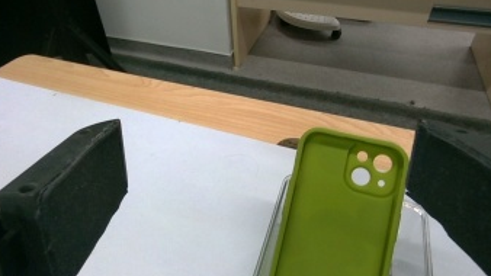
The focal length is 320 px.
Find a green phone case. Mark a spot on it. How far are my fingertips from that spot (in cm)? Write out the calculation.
Where the fingertips would meet: pixel (263, 129), depth ≈ 11.2 cm
Green phone case: pixel (340, 211), depth ≈ 22.4 cm
Ahead = object depth - fingertip depth = 22.4 - 11.2 = 11.2 cm
Right of the fingertips ≈ 6.4 cm
Down from the fingertips ≈ 6.5 cm
Total distance = sqrt(ahead^2 + right^2 + down^2) = sqrt(11.2^2 + 6.4^2 + 6.5^2) = 14.4 cm
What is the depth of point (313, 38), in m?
1.869
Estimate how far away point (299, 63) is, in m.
1.671
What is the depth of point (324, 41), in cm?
183.4
